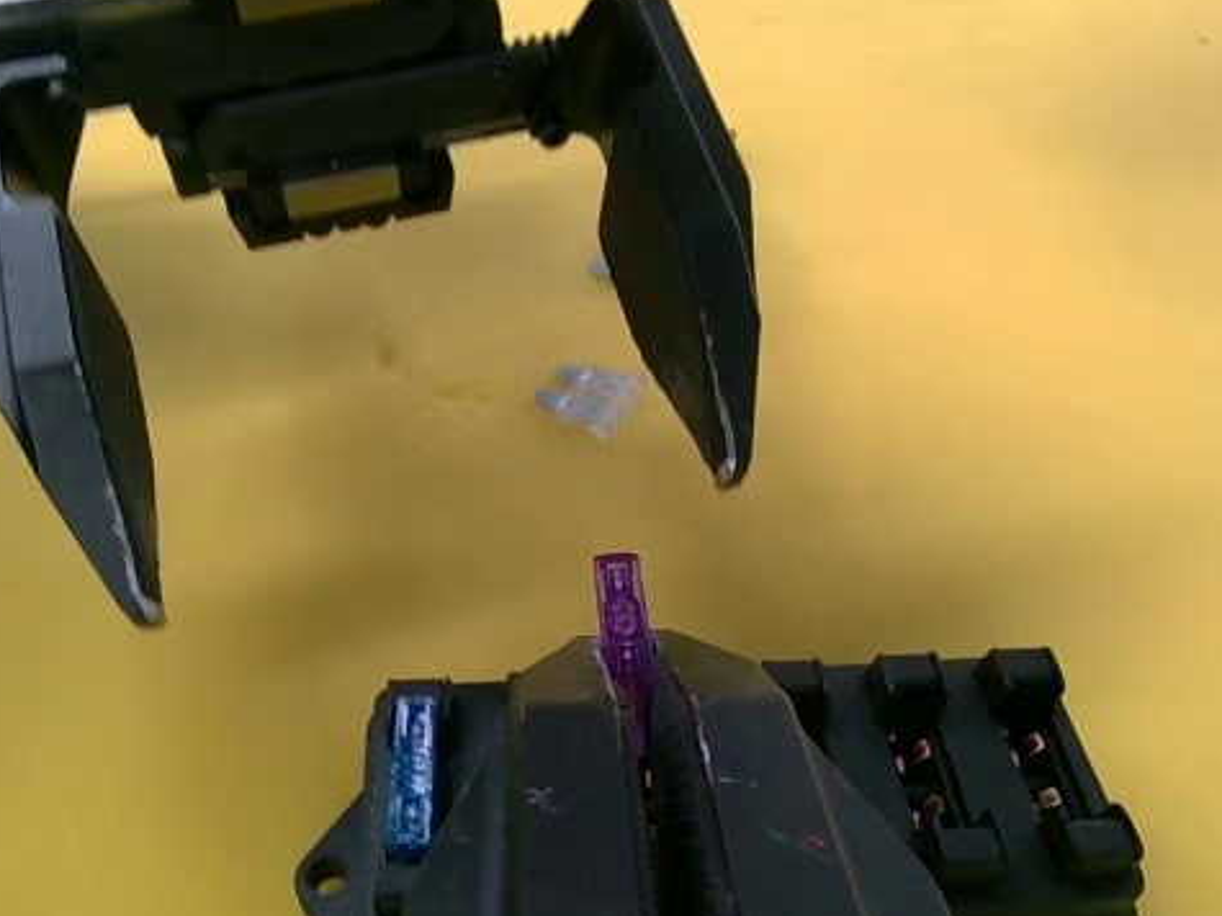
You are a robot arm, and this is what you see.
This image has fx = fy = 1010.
The pale fuse @ (592, 400) or the purple fuse @ (618, 611): which one is farther away from the camera?
A. the purple fuse
B. the pale fuse

B

will need to grip the pale fuse @ (592, 400), how wide is it

1.6 cm

